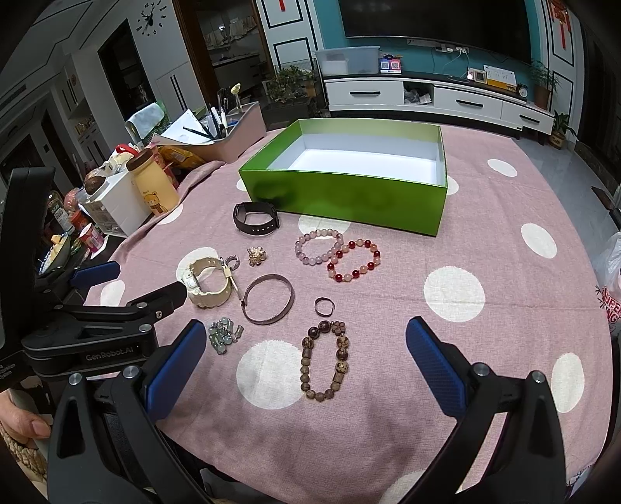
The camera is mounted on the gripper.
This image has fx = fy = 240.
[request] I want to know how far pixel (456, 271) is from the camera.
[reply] approx. 22.8 cm
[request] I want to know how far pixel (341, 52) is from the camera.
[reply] approx. 128.5 cm
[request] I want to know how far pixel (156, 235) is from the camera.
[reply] approx. 39.0 cm
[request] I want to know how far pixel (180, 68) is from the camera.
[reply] approx. 179.4 cm
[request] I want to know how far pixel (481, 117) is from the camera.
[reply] approx. 126.3 cm
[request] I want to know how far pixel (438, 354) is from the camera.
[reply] approx. 7.8 cm
